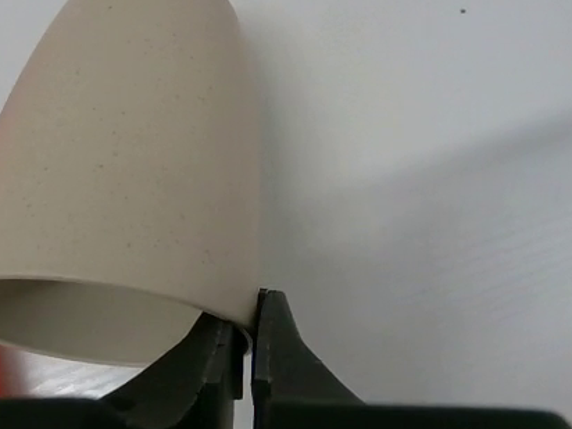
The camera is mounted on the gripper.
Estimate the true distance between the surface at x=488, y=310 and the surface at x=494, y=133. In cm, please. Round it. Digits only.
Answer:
7
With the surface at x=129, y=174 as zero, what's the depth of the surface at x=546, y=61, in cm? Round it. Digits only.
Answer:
11
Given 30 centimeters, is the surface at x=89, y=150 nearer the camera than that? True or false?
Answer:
True.
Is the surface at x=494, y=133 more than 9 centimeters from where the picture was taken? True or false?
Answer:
True.
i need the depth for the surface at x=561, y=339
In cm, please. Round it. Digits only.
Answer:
20
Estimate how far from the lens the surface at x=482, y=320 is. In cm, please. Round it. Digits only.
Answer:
20
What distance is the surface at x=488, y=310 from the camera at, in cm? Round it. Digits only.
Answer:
20
